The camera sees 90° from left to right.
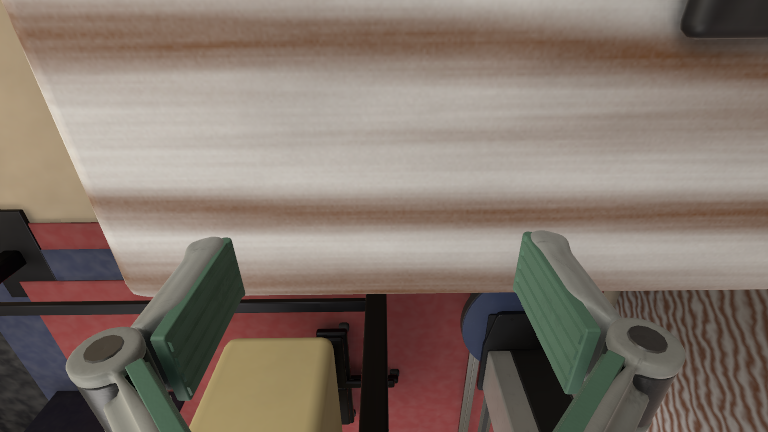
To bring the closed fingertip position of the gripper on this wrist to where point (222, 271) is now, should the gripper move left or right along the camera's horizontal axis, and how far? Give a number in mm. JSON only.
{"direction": "left", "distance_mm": 48}

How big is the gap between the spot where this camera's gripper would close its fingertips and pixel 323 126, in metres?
0.06

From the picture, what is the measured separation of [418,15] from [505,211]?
9.0cm

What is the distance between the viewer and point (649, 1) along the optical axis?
13.5 cm

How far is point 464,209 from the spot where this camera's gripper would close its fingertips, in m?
0.06

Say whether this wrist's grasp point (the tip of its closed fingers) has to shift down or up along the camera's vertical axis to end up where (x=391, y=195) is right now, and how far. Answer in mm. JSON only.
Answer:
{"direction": "up", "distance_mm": 25}

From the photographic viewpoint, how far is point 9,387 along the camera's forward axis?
5.500 feet

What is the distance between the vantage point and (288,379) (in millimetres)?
535

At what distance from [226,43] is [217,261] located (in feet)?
0.26

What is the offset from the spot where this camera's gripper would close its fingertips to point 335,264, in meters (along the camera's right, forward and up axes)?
(-0.022, 0.055, -0.008)

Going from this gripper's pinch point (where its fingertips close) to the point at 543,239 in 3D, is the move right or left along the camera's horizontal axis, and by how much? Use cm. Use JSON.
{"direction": "right", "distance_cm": 5.2}

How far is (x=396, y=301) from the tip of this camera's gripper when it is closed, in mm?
1324

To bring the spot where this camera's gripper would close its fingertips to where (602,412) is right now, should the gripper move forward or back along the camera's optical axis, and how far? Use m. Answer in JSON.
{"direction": "back", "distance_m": 0.062}

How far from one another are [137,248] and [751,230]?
0.953 ft

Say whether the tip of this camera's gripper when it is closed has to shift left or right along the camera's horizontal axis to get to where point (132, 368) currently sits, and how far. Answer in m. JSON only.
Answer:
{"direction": "left", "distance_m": 0.052}

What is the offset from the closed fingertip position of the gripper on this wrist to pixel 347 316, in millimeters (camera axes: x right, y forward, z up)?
(-135, 1325, -363)

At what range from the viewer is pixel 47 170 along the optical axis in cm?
118.7

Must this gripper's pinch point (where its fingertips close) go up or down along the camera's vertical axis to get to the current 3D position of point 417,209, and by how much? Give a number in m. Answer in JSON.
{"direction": "up", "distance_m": 0.019}

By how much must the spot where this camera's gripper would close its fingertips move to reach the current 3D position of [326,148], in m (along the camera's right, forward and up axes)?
(-0.022, 0.025, 0.044)

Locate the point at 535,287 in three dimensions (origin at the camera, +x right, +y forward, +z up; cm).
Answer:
(4.6, 11.8, -2.2)
